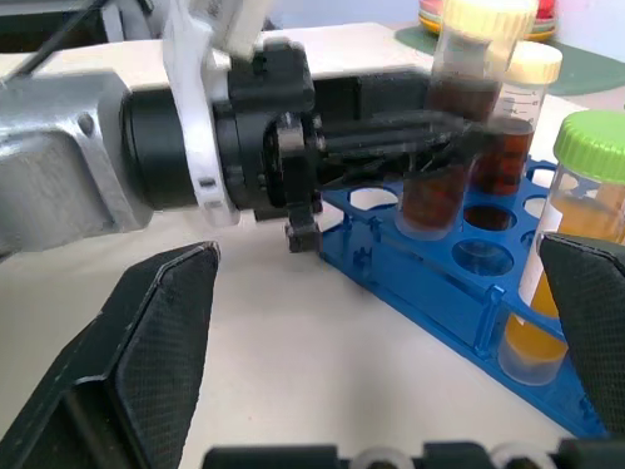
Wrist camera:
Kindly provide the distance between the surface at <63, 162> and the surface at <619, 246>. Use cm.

Looks like 15.9 cm.

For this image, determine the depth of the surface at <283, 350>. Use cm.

22.8 cm, roughly.

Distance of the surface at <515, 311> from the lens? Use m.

0.189 m, roughly.

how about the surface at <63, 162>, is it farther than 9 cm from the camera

yes

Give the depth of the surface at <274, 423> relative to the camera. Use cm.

I'd say 19.6 cm.

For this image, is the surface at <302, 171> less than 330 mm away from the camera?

yes

